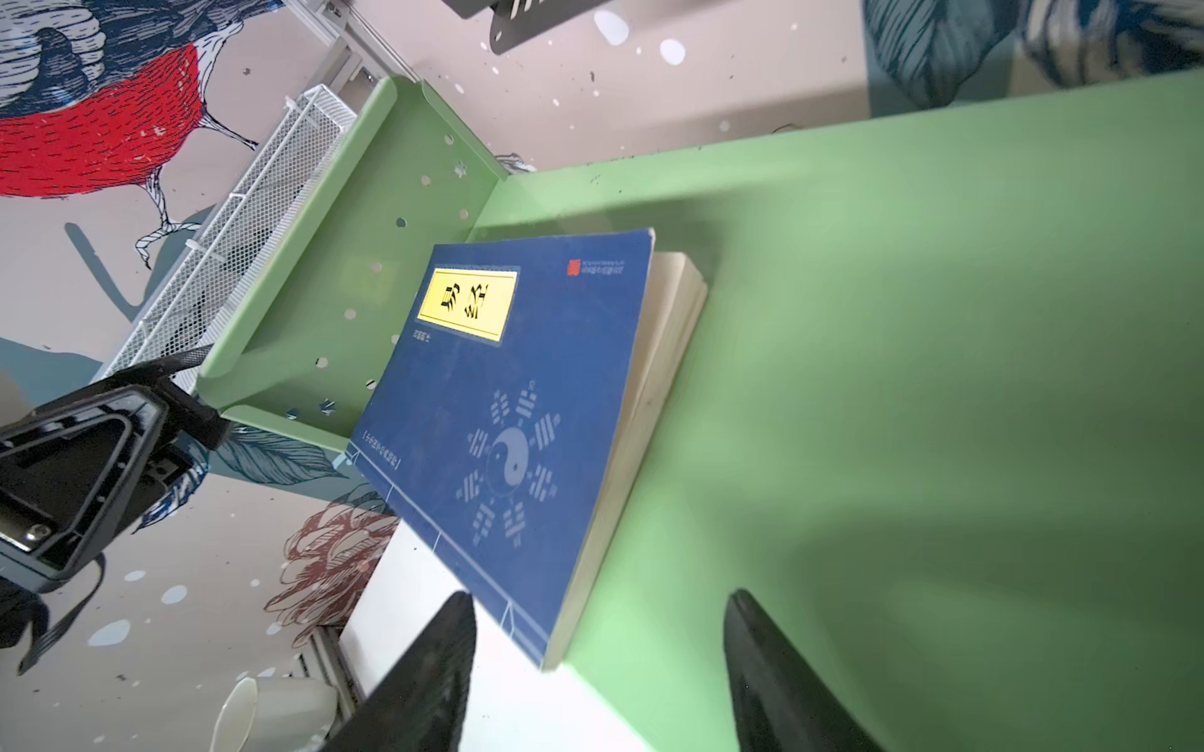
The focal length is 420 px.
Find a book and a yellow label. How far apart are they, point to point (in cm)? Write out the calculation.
Book: pixel (508, 421), depth ≈ 16.6 cm
Yellow label: pixel (466, 304), depth ≈ 21.5 cm
Difference in the image plane ≈ 5.9 cm
Depth difference = 21.5 − 16.6 = 4.9 cm
Distance = √(difference in the image plane² + depth difference²) = √(5.9² + 4.9²) = 7.7 cm
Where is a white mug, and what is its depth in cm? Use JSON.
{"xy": [278, 714], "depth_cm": 51.4}
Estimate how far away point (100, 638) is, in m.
0.507
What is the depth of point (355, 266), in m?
0.242
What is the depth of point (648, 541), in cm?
13.3
